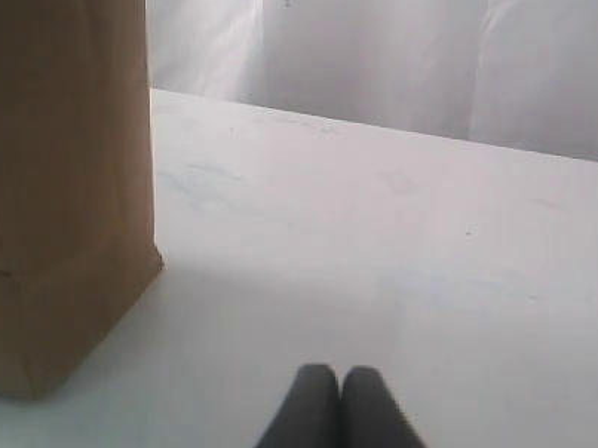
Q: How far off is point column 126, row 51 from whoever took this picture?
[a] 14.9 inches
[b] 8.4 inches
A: [a]
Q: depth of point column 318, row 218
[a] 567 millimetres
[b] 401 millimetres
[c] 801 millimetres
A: [a]
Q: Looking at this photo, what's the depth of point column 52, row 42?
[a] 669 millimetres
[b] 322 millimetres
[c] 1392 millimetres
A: [b]
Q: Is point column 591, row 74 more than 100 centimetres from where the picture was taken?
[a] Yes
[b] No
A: [b]
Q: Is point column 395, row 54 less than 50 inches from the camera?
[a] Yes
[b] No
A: [a]
